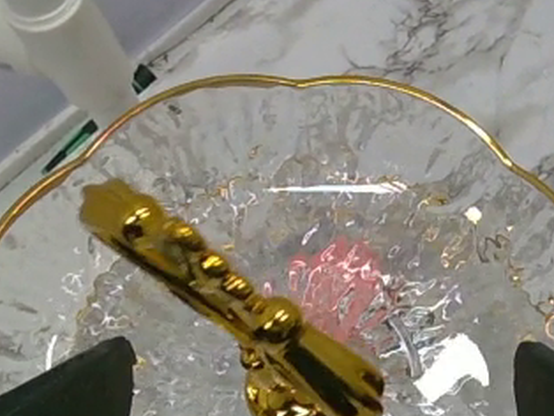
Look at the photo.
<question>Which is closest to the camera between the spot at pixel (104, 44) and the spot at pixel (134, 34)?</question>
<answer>spot at pixel (104, 44)</answer>
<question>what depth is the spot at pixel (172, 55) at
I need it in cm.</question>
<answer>48.5</answer>
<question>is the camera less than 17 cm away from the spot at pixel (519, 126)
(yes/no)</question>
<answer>No.</answer>
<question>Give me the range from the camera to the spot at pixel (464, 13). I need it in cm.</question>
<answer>46.7</answer>
